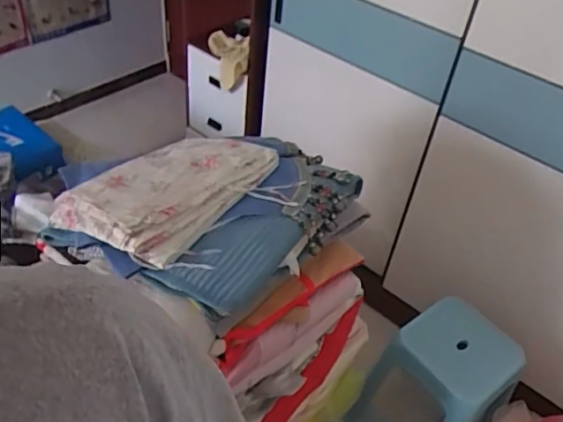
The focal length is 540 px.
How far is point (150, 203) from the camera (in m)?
0.955
